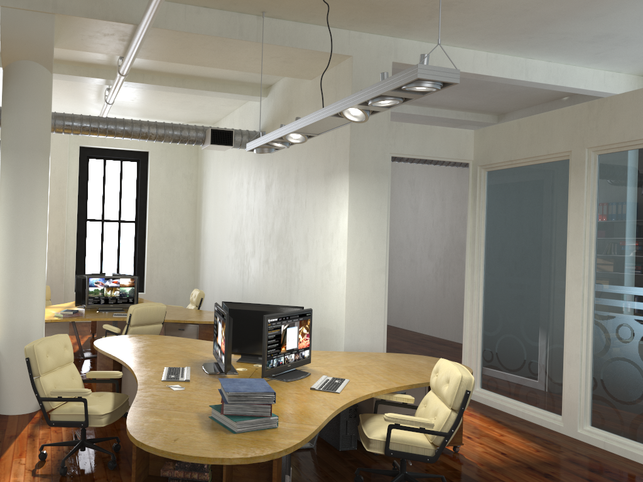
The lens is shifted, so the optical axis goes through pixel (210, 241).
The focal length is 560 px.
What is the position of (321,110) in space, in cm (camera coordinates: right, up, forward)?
(89, 105, 447)

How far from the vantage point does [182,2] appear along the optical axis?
236 inches

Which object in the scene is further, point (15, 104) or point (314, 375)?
point (15, 104)

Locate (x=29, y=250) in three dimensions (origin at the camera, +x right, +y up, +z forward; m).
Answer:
(-1.91, -0.10, 5.86)

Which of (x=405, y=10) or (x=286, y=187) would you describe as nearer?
(x=405, y=10)

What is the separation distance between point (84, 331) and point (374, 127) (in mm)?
7112

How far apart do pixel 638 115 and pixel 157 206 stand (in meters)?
9.40

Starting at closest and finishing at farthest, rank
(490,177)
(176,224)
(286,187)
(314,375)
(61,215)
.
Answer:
1. (314,375)
2. (490,177)
3. (286,187)
4. (61,215)
5. (176,224)

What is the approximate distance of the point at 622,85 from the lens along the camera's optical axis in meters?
7.83

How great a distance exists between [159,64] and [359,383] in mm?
5485

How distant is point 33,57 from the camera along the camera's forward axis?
5.81 meters

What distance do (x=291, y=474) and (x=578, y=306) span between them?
3496mm

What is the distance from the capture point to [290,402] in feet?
13.1

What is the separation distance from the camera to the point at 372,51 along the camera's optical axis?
6.69 metres

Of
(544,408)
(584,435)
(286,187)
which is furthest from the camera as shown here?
(286,187)

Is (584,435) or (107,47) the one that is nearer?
(584,435)

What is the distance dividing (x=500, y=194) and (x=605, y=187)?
4.35 feet

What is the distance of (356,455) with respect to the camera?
500cm

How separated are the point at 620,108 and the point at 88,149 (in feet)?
32.8

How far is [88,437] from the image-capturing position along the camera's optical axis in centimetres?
524

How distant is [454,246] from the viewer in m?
11.5

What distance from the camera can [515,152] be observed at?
6482 millimetres

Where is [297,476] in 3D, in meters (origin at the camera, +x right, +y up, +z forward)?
(0.71, -1.90, 4.49)
